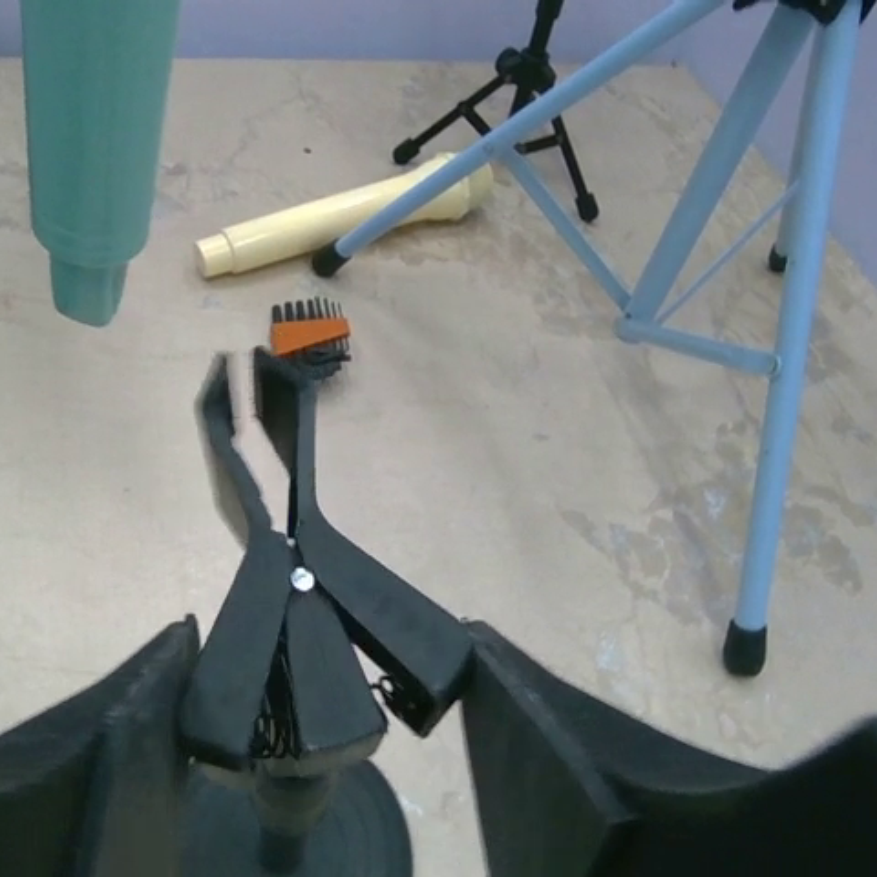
Subtracting the camera distance of the mint-green microphone at (94, 41) from that of the light-blue tripod at (707, 181), is the result negative or positive?
Answer:
Positive.
Would a gripper moving from the light-blue tripod at (707, 181) to the mint-green microphone at (94, 41) need to go leftward in the frame?
Answer:
Yes.
Shifting the mint-green microphone at (94, 41) which way, left or right in the camera view, would widen the horizontal gap between it and the light-blue tripod at (707, 181)?
Answer:
Left.
